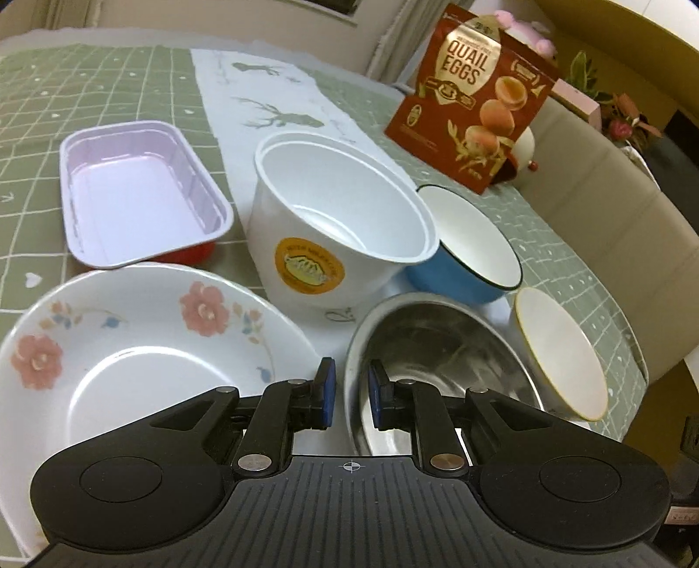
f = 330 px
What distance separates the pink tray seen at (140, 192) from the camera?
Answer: 215 millimeters
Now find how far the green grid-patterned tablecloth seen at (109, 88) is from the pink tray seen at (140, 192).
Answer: 295 millimeters
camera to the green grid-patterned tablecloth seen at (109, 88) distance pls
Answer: 302 millimeters
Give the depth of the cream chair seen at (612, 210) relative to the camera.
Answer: 612 millimeters
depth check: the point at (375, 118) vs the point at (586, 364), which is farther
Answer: The point at (375, 118)
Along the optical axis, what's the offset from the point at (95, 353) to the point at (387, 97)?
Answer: 764 millimeters
